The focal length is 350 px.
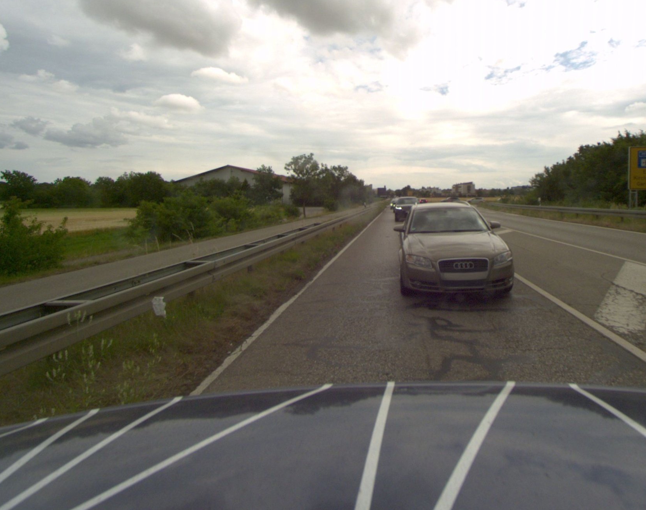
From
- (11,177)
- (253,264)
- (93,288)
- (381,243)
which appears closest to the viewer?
(253,264)

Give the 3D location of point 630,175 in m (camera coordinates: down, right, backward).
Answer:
(-3.44, 13.94, -13.44)

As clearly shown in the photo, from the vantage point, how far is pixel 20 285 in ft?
30.4

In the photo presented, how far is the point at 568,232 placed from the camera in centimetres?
1312

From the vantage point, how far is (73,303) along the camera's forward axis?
7.49 m

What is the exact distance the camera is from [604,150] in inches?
974

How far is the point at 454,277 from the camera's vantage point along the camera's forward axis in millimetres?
4764

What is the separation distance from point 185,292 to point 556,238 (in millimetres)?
12443

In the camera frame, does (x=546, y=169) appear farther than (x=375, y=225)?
Yes

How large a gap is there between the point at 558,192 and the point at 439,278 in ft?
134

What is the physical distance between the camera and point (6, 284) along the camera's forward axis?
9.95 meters

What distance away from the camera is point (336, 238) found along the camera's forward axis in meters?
13.6

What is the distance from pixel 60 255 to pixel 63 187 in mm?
84753

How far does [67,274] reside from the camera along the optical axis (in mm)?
10413

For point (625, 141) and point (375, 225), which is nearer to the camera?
point (375, 225)

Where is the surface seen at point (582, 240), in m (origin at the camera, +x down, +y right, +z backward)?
(-0.43, 9.06, -10.92)

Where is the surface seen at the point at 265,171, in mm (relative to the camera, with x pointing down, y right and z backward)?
(-18228, -11537, -78256)

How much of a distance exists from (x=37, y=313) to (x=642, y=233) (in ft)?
54.9

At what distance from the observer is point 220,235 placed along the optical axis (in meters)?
19.6

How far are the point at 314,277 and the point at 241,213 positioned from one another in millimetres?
15262

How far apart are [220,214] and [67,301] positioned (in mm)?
14935

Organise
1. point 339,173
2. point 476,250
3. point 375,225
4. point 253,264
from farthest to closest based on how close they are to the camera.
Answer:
point 339,173 → point 375,225 → point 253,264 → point 476,250

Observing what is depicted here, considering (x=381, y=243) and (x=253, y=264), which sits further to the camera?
(x=381, y=243)
